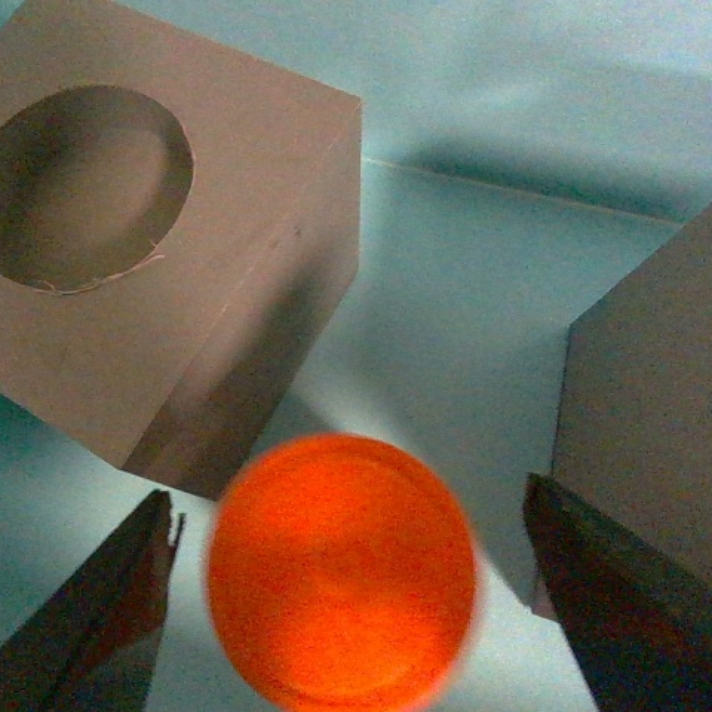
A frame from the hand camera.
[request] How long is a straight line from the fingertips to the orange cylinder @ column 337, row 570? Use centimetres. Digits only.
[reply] 1.3
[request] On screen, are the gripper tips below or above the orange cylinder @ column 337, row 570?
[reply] above
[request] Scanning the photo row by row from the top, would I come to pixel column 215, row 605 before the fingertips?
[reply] no
